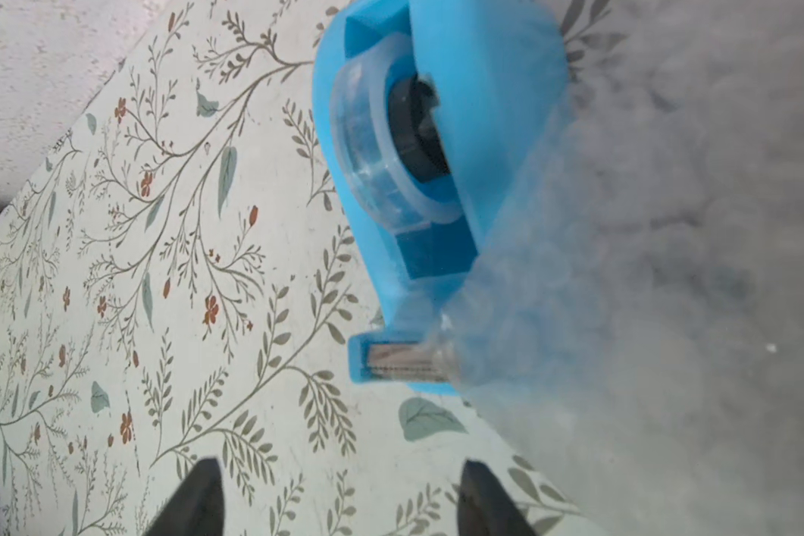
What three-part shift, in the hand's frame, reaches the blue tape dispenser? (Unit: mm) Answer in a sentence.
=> That's 21 millimeters right, 59 millimeters up and 47 millimeters forward.
